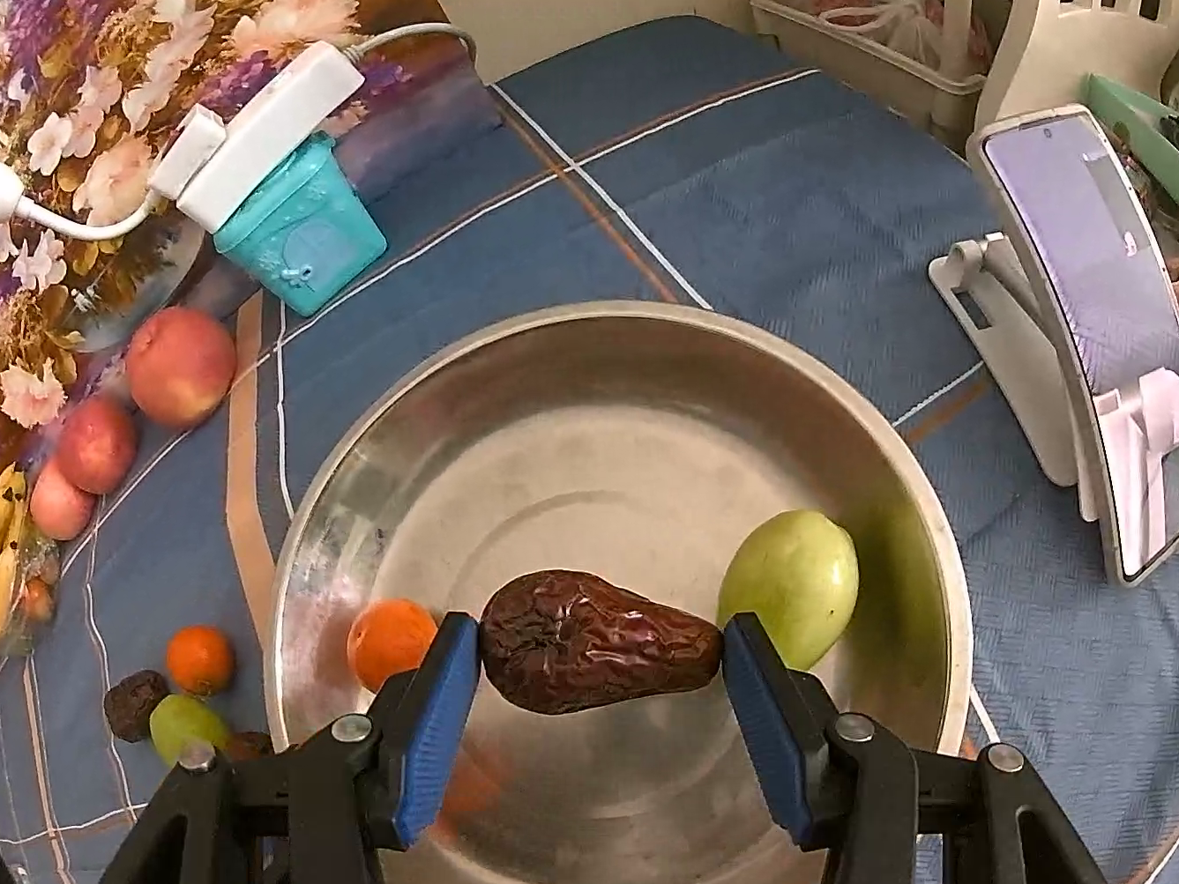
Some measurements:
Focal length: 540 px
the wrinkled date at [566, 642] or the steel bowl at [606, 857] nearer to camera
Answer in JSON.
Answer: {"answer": "wrinkled date"}
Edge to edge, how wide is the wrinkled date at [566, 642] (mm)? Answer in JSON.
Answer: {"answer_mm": 28}
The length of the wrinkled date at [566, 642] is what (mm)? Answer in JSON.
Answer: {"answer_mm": 47}
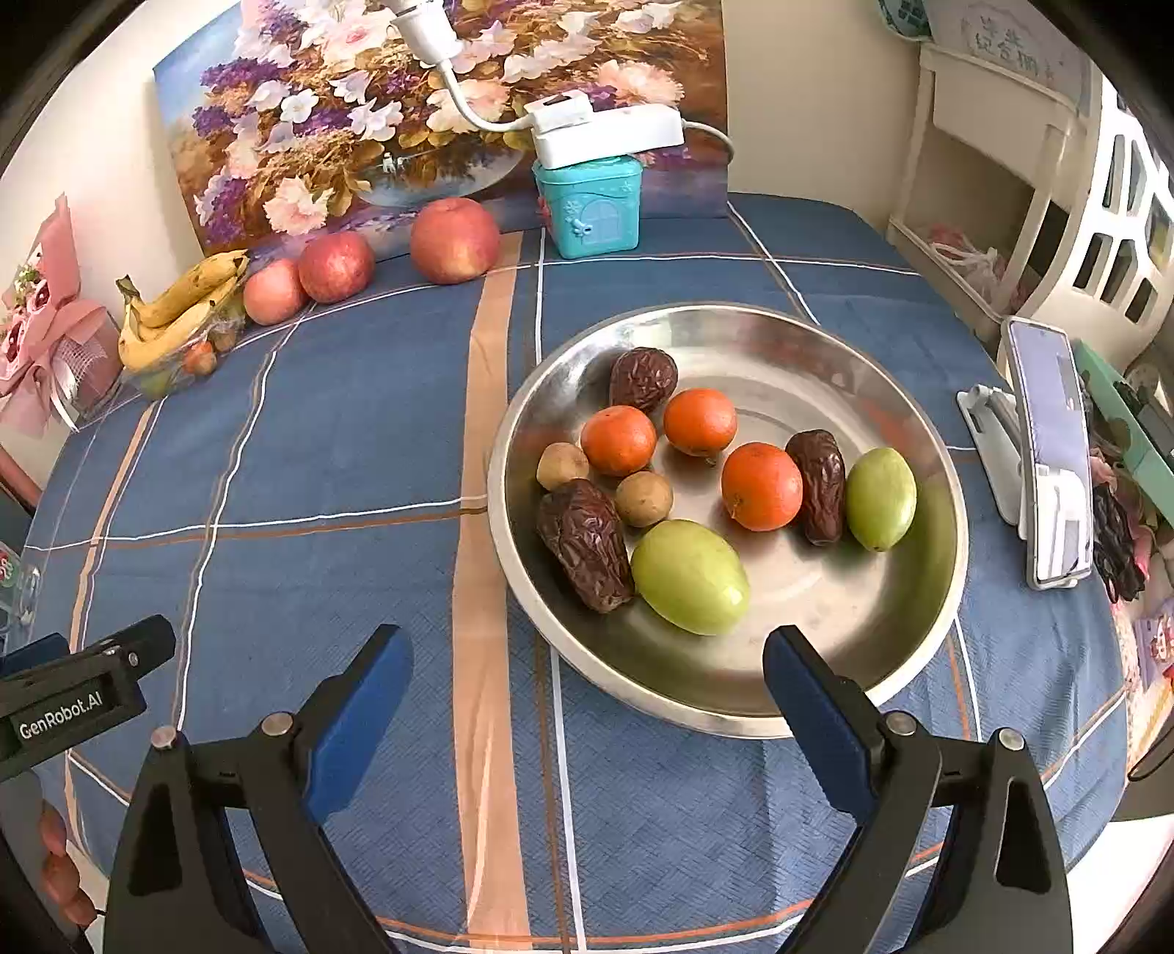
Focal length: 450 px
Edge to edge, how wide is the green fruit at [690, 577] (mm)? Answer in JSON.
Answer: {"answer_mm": 49}
